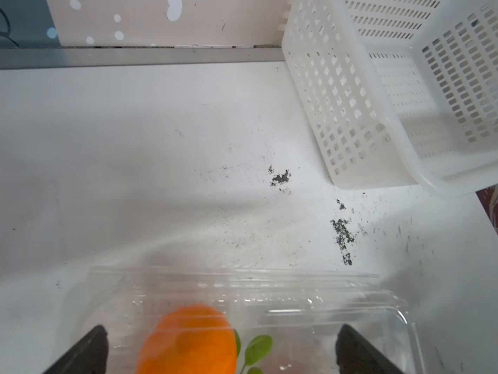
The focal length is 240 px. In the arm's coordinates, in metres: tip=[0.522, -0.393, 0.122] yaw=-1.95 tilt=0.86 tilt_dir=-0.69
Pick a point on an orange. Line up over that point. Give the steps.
Orange: at (185, 370)
Where the gripper would land: (190, 321)
Error right in the picture ≈ -0.004 m
Error up in the picture ≈ -0.022 m
Picture right, in the arm's axes = (cos(yaw), sin(yaw)) = (cos(-1.95), sin(-1.95)) = (-0.370, -0.929)
Picture up, in the arm's axes = (-sin(yaw), cos(yaw)) = (0.929, -0.370)
Move = error right * picture right + error up * picture up = -0.004 * (-0.370, -0.929) + (-0.022) * (0.929, -0.370) = (-0.019, 0.012) m
Target = tip + move = (0.522, -0.393) + (-0.019, 0.012) = (0.503, -0.381) m
Length of the move = sqrt((-0.019)^2 + 0.012^2) = 0.022 m
Lined up to begin with (within 0.02 m)? 0.022 >= 0.02, so no
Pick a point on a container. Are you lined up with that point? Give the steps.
Container: at (297, 307)
Where the gripper would land: (190, 321)
Error right in the picture ≈ 0.112 m
Error up in the picture ≈ 0.003 m
Picture right, in the arm's axes = (cos(yaw), sin(yaw)) = (cos(-1.95), sin(-1.95)) = (-0.370, -0.929)
Picture up, in the arm's axes = (-sin(yaw), cos(yaw)) = (0.929, -0.370)
Move = error right * picture right + error up * picture up = 0.112 * (-0.370, -0.929) + 0.003 * (0.929, -0.370) = (-0.039, -0.105) m
Target = tip + move = (0.522, -0.393) + (-0.039, -0.105) = (0.483, -0.498) m
Length of the move = sqrt((-0.039)^2 + (-0.105)^2) = 0.112 m
Lined up (within 0.02 m)? 0.112 >= 0.02, so no
